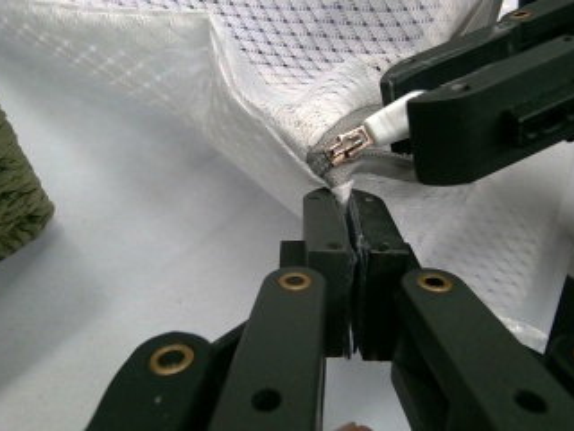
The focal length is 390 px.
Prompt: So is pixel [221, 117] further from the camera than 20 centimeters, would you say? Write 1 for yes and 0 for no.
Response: 0

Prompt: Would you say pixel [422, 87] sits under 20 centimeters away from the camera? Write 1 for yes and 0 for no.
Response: 1

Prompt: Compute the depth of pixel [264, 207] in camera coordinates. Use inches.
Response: 6.3 inches

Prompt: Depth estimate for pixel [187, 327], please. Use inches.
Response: 4.9 inches

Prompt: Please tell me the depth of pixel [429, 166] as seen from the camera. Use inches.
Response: 3.5 inches

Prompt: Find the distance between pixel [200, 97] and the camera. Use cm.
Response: 14.8 centimeters

